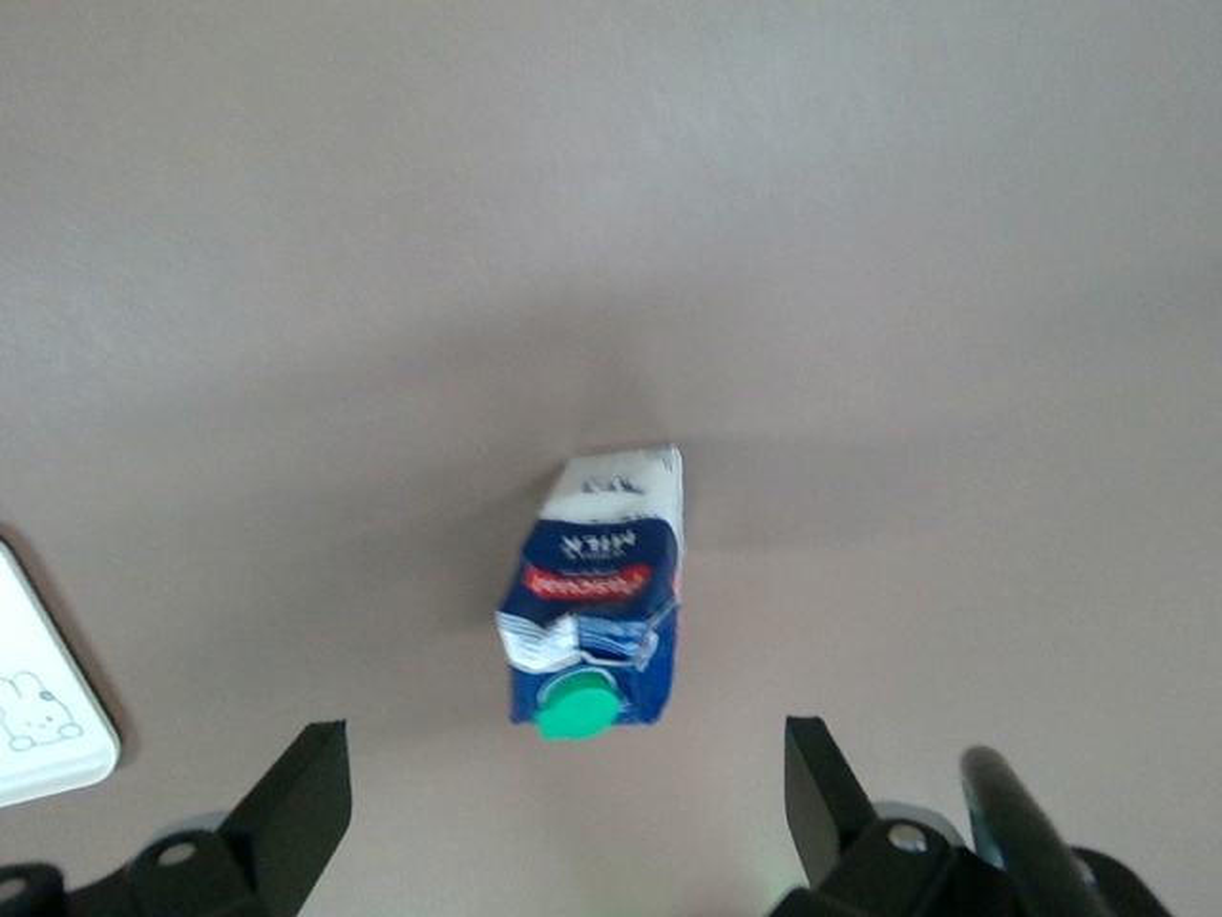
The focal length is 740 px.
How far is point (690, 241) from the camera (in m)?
0.442
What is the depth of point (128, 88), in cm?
41.9
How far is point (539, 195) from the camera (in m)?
0.435
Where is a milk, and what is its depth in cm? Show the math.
Position in the image: (602, 583)
Opposite edges: (510, 586), (678, 597)
Apparent size = sqrt((678 - 510)^2 + (597 - 586)^2) = 168 px
Real size: about 7.4 cm
Depth = focal length * real size / apparent size = 740 * 7.4 / 168 = 32.6 cm
